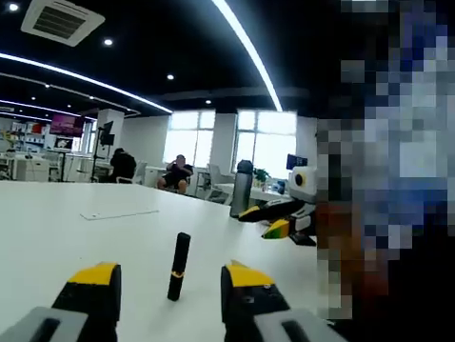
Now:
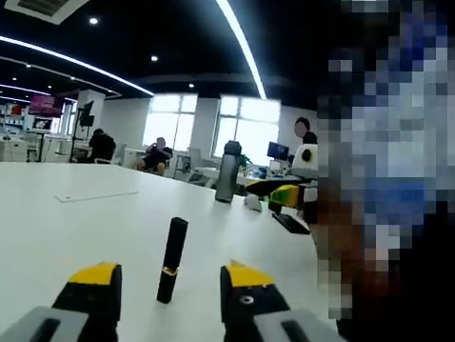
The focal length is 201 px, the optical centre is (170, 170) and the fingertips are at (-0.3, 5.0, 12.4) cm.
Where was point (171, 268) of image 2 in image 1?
[178, 271]
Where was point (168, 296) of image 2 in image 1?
[176, 296]
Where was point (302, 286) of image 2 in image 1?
[312, 293]
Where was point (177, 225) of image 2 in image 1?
[182, 239]
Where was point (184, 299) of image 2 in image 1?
[191, 300]
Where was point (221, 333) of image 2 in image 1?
[222, 333]
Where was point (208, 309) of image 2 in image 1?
[212, 310]
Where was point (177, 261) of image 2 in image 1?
[183, 266]
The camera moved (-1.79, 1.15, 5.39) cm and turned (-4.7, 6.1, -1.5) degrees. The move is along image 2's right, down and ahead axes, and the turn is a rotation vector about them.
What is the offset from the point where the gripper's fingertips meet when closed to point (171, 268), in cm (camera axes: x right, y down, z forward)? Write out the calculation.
In image 1: (178, 271)
Lens distortion: too large to triangulate
Depth ≈ 18.4 cm
Right of the camera ≈ 0.1 cm
Down from the camera ≈ 9.8 cm
From the fingertips = (right, down, depth) - fingertips = (0.1, 9.8, 18.4) - (-0.3, 5.0, 12.4) = (0.4, 4.8, 6.0) cm
Between the fingers? no
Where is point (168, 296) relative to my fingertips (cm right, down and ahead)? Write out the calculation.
In image 1: (176, 296)
Lens distortion: too large to triangulate
Depth ≈ 19.0 cm
Right of the camera ≈ -0.2 cm
Down from the camera ≈ 13.9 cm
From the fingertips = (right, down, depth) - fingertips = (-0.2, 13.9, 19.0) - (-0.3, 5.0, 12.4) = (0.1, 8.9, 6.6) cm
Between the fingers? no
